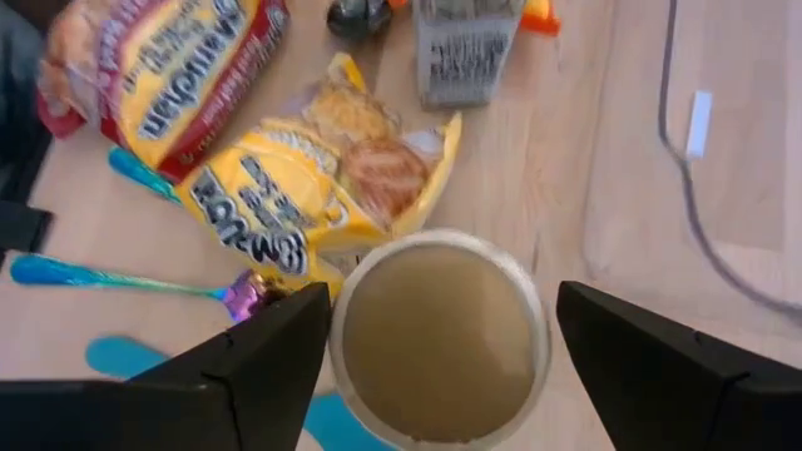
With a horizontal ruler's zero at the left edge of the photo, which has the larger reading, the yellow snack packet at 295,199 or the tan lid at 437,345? The tan lid
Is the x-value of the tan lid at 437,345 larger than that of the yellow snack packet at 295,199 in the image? Yes
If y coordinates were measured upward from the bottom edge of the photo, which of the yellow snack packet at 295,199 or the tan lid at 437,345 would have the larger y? The yellow snack packet
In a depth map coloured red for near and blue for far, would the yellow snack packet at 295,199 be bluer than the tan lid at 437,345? Yes
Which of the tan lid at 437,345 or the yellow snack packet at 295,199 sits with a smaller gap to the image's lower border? The tan lid
